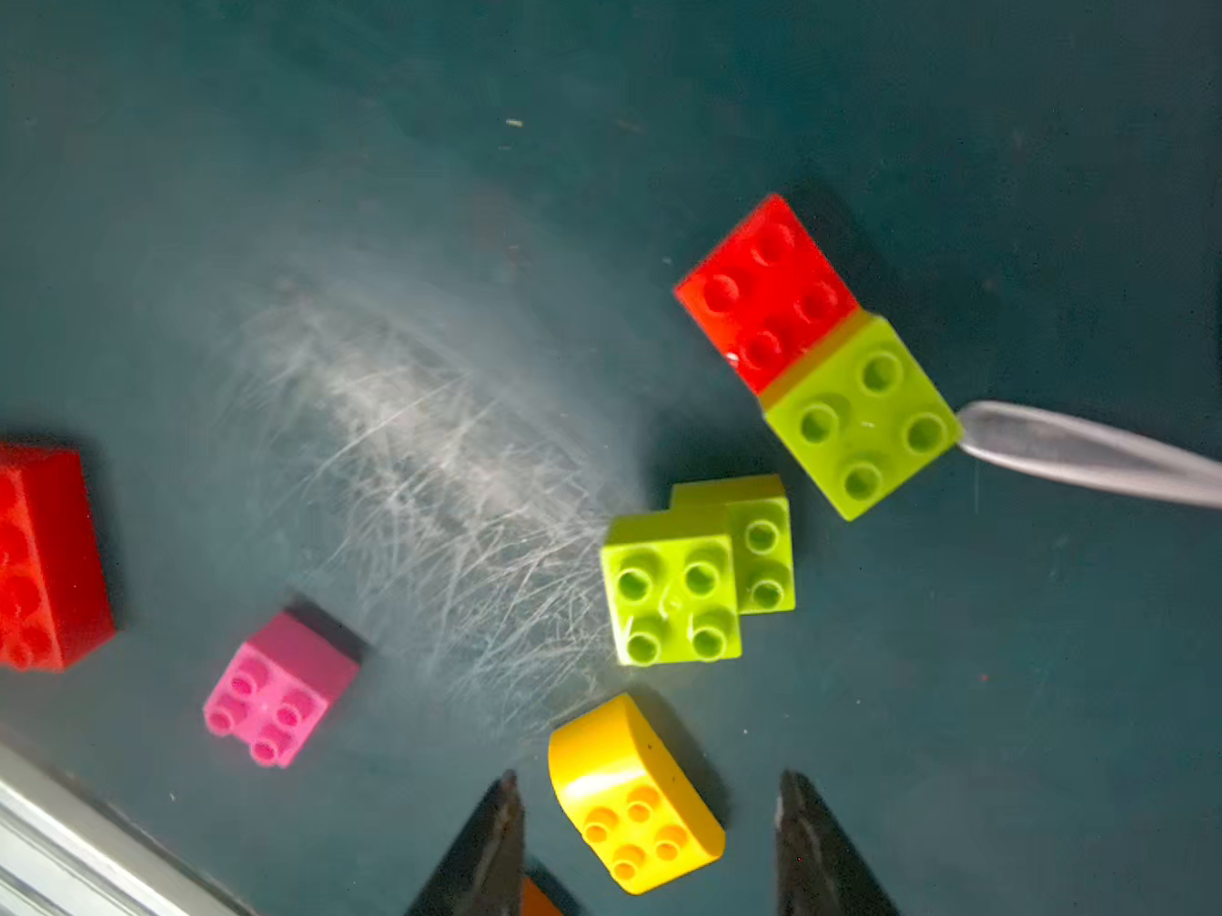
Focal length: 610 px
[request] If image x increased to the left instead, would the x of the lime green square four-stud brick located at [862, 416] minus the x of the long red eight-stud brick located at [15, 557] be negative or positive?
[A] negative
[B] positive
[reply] A
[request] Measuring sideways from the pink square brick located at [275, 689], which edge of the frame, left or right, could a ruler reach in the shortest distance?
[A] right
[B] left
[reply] B
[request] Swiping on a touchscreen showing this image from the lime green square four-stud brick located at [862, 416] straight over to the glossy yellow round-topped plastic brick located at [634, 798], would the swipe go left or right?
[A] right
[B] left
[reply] B
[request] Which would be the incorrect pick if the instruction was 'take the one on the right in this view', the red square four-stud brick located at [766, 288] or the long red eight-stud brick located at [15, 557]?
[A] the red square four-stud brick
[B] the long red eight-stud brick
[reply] B
